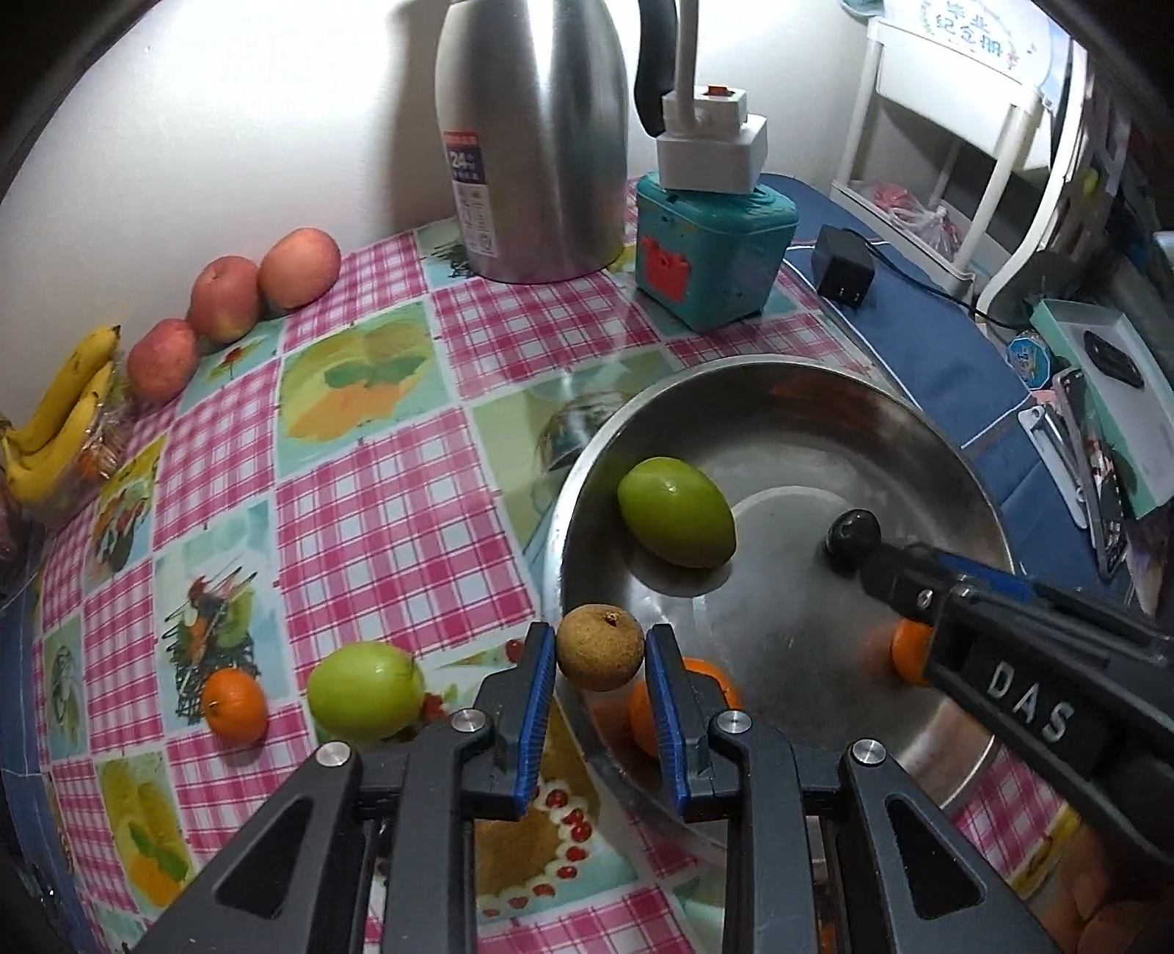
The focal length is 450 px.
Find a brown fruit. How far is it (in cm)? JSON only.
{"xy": [600, 646], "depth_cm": 11.1}
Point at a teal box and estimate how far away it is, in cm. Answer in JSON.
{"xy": [716, 252], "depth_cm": 20.3}
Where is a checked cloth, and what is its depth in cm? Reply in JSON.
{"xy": [353, 528], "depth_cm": 20.3}
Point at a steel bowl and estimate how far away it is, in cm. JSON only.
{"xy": [954, 454], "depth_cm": 18.2}
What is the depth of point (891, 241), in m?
0.383
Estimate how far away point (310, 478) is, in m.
0.216
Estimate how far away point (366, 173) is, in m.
0.271
